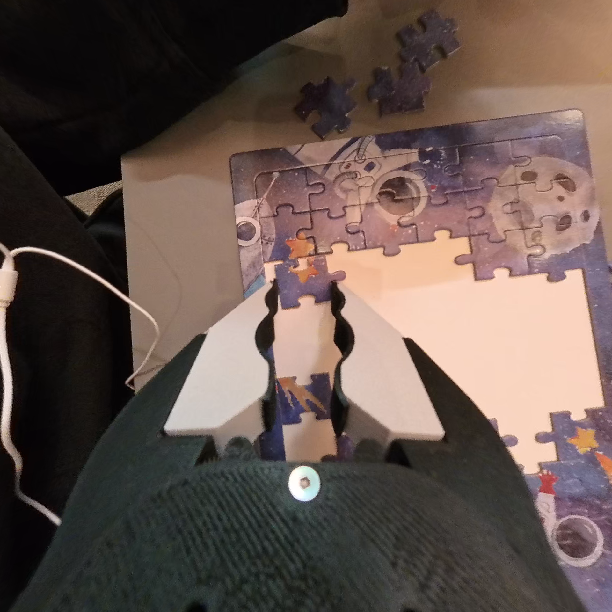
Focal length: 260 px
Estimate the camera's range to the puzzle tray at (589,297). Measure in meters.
0.152 m
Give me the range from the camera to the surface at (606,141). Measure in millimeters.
155 mm
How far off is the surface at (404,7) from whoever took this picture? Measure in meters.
0.162 m
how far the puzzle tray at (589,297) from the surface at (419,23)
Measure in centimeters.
19.8 cm
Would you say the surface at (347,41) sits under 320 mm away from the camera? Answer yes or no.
yes
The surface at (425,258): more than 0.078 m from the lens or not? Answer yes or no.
yes
